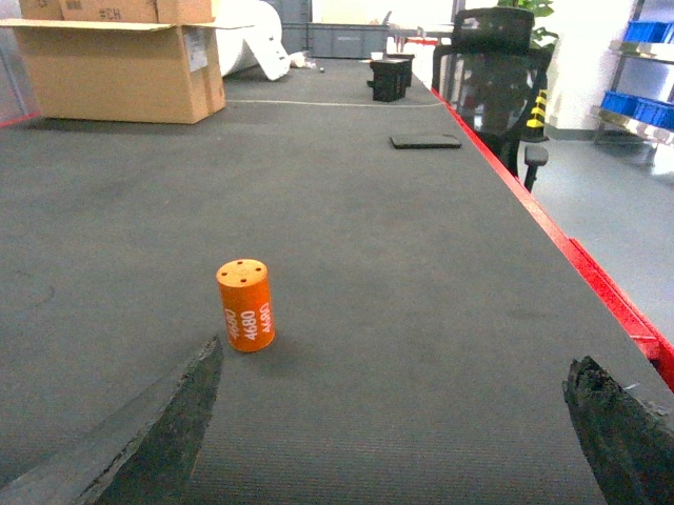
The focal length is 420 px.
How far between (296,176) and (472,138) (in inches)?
21.49

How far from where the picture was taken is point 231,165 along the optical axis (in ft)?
2.95

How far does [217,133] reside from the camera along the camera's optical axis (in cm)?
112.5

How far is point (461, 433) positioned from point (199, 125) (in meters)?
1.12

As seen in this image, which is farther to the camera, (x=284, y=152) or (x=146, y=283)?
(x=284, y=152)

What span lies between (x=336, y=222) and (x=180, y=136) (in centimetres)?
64.0

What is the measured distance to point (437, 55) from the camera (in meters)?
1.94

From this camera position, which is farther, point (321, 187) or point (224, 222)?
point (321, 187)

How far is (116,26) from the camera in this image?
100.3 centimetres

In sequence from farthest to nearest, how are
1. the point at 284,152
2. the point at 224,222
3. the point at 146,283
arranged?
the point at 284,152 > the point at 224,222 > the point at 146,283

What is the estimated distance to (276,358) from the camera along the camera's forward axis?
0.41 metres

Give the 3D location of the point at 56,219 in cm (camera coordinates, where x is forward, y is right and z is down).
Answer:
(66.1, -45.4, -6.8)

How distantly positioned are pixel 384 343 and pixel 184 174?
0.61 meters

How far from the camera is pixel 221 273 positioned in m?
0.39

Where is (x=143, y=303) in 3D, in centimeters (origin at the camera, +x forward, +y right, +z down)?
(47.4, -22.6, 4.7)

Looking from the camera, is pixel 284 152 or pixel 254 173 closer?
pixel 254 173

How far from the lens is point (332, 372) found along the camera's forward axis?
39.2 cm

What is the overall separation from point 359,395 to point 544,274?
32.2 cm

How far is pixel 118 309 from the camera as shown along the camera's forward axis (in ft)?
1.52

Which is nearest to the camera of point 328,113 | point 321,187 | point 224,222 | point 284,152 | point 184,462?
point 184,462

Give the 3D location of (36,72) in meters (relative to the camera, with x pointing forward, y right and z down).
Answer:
(1.146, -0.841, -0.522)

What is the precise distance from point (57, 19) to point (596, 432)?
147.4cm

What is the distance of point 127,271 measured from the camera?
531 millimetres
